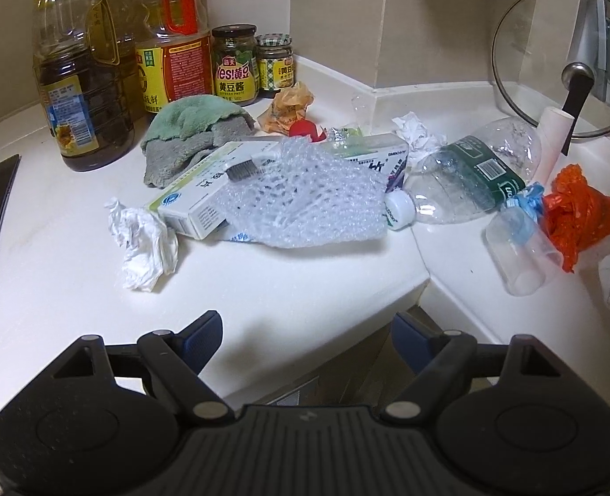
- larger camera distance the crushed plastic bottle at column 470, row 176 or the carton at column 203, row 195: crushed plastic bottle
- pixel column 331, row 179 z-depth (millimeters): 237
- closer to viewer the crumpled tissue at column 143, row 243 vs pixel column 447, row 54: crumpled tissue at column 143, row 243
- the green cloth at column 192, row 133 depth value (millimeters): 331
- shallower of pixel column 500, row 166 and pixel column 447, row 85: pixel column 500, row 166
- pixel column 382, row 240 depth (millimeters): 277
